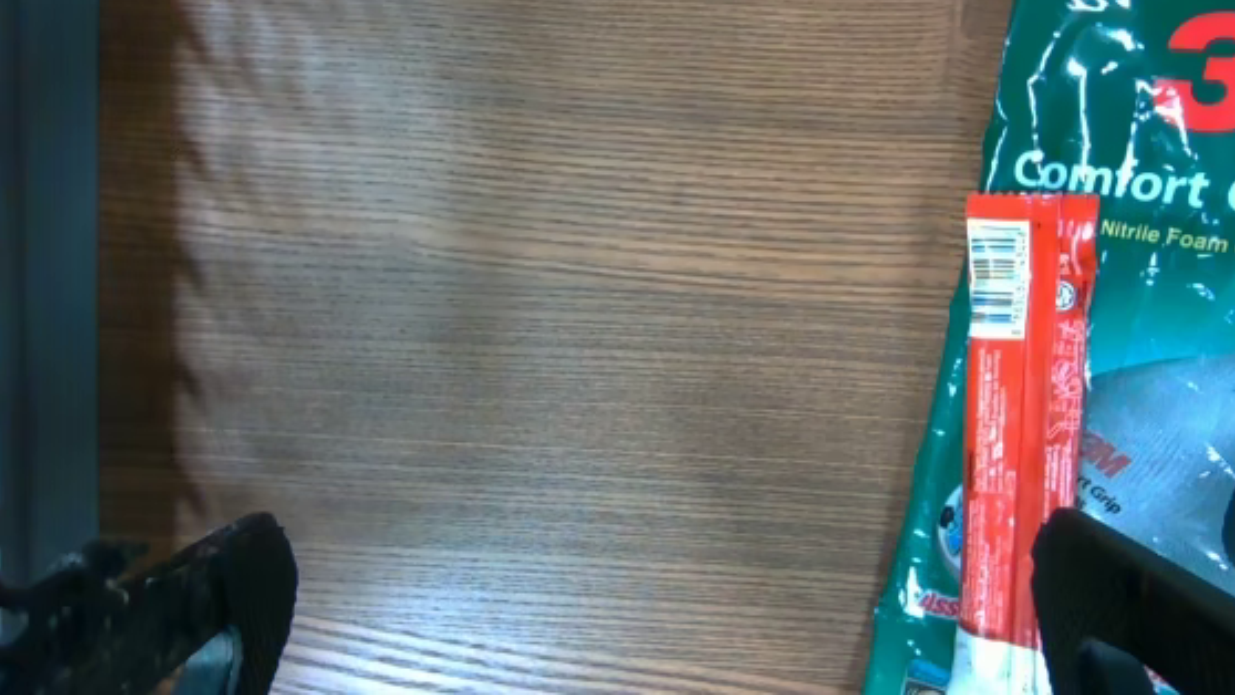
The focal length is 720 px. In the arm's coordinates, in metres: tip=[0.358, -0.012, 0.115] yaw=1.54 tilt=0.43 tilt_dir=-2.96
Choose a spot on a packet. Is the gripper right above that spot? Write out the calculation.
Packet: pixel (1185, 94)
Spot straight below the gripper: (703, 395)
Gap right in the image ≈ 0.122 m
Gap up in the image ≈ 0.084 m
Image right, in the arm's axes = (cos(yaw), sin(yaw)) = (cos(1.54), sin(1.54)) = (0.031, 1.000)
Image up, in the arm's axes = (-sin(yaw), cos(yaw)) = (-1.000, 0.031)
Move = gap right * image right + gap up * image up = 0.122 * (0.031, 1.000) + 0.084 * (-1.000, 0.031) = (-0.080, 0.125) m
Target = tip + move = (0.358, -0.012) + (-0.080, 0.125) = (0.278, 0.113) m
Distance to move = sqrt((-0.080)^2 + 0.125^2) = 0.148 m
Lined up (within 0.02 m)? 0.148 >= 0.02, so no
